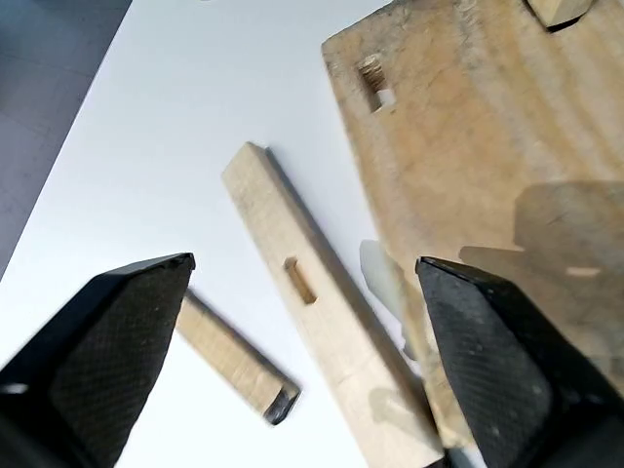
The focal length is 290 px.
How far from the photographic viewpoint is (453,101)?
0.15 metres

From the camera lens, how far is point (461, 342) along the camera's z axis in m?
0.07

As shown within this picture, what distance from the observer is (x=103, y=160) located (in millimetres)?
310

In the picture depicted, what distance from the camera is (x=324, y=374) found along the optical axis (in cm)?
15.8

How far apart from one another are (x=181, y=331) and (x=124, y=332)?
163mm

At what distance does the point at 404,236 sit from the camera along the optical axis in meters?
0.16

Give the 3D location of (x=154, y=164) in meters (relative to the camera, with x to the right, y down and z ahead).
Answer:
(-0.148, -0.080, 0.277)

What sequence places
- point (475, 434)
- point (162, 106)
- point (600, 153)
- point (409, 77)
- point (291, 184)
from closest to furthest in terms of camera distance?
point (475, 434), point (600, 153), point (409, 77), point (291, 184), point (162, 106)

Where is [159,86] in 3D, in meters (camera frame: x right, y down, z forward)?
(-0.153, -0.164, 0.296)

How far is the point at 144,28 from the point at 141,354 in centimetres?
39.9

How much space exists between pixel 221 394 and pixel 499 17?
10.82 inches

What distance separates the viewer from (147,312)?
2.90 inches

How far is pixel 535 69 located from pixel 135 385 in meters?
0.20

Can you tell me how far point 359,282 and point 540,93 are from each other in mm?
127

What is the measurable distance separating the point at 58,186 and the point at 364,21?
0.36 meters

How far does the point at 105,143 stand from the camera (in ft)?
1.03

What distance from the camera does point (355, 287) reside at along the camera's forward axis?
0.588 ft

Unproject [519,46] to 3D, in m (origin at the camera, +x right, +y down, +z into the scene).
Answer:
(0.100, -0.099, 0.142)

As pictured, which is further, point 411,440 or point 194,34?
point 194,34

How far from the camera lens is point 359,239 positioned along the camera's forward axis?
0.18 meters

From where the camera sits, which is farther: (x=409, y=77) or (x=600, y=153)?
(x=409, y=77)

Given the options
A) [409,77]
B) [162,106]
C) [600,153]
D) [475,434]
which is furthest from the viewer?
[162,106]
